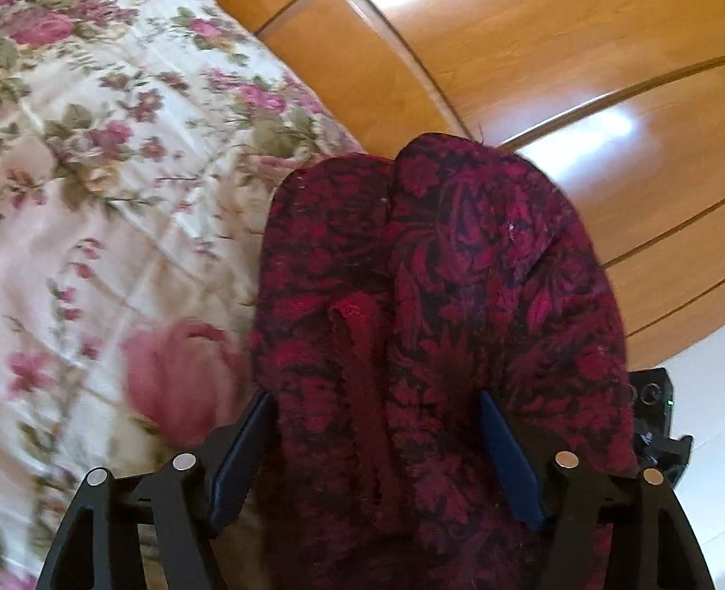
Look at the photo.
In this image, is the point at (118, 251) over 21 cm away from the camera?

nope

The point at (263, 579) — depth?

about 7.9 cm

is the camera less than 6 cm away from the point at (503, 290)

nope

How much farther into the scene does the point at (593, 236) lie than the point at (369, 94)?

about 13.7 cm

Is the gap between the camera and the point at (320, 334) smaller than 20 cm?

yep

Is the gap between the camera and the point at (531, 373) smaller than 4.4 cm?

nope

